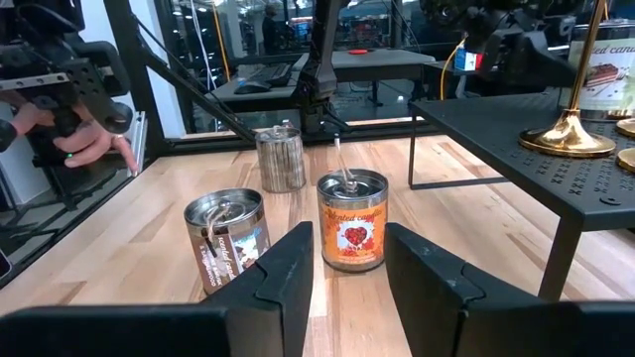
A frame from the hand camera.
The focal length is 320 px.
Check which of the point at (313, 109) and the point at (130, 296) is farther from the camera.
Of the point at (313, 109) and the point at (130, 296), the camera is farther from the point at (313, 109).

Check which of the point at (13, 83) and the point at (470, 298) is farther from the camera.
Of the point at (13, 83) and the point at (470, 298), the camera is farther from the point at (13, 83).

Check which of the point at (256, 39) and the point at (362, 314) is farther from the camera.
Of the point at (256, 39) and the point at (362, 314), the camera is farther from the point at (256, 39).

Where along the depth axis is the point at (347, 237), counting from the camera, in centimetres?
The point at (347, 237) appears at a camera distance of 33.5 cm.

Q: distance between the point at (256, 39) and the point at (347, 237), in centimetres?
As the crow flies, the point at (256, 39) to the point at (347, 237) is 303.7 cm.

